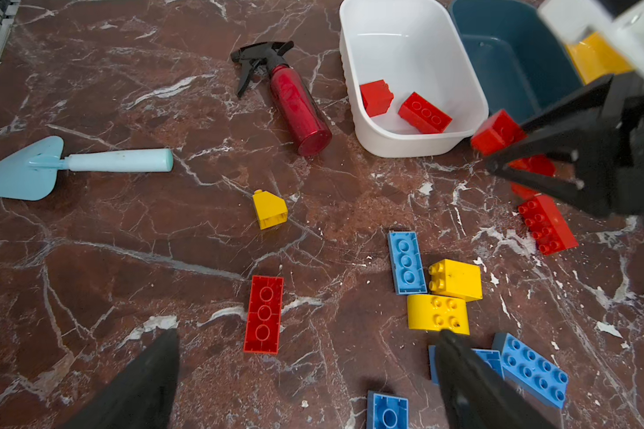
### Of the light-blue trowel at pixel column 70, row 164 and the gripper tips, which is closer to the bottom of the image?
The gripper tips

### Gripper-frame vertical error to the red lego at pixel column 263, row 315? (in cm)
15.0 centimetres down

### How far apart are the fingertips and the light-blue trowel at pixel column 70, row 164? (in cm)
Approximately 34.9 centimetres

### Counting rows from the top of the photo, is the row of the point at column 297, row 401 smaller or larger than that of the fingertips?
Larger

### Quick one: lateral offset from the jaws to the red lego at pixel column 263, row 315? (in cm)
3.9 centimetres left

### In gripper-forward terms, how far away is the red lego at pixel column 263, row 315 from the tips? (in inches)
Approximately 5.6 inches

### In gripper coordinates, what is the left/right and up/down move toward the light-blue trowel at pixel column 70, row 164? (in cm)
25.3 centimetres left, 4.2 centimetres down

